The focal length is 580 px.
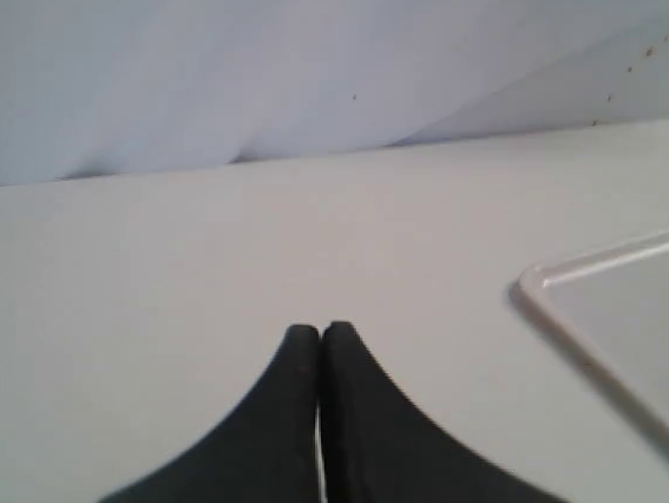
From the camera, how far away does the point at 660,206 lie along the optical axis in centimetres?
53.2

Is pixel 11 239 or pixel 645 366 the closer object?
pixel 645 366

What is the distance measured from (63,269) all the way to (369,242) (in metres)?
0.28

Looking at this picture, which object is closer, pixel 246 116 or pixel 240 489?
pixel 240 489

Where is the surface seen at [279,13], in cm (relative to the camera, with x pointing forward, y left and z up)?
(59.3, 5.7, 24.5)

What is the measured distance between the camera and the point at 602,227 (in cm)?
51.0

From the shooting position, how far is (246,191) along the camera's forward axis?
0.63 m

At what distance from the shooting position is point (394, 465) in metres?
0.07

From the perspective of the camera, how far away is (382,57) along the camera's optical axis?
63.1 cm

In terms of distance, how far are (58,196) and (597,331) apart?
1.842ft

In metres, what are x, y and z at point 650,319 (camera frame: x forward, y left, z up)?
(0.409, -0.215, -0.046)

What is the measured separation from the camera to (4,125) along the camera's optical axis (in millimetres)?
628

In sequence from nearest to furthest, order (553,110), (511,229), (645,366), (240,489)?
(240,489)
(645,366)
(511,229)
(553,110)

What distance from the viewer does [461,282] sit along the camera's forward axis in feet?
1.50

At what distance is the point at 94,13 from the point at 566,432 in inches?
21.76

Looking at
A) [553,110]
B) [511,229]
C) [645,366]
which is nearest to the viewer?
[645,366]

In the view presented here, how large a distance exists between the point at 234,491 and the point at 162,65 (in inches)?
24.17

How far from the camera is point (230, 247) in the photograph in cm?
52.9

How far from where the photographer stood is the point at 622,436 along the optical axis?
0.33m

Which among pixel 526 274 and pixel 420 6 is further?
pixel 420 6

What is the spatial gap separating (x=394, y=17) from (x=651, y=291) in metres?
0.36

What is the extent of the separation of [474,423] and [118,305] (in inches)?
11.29

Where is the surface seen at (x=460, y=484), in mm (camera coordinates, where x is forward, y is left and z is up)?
(67, -14, -26)
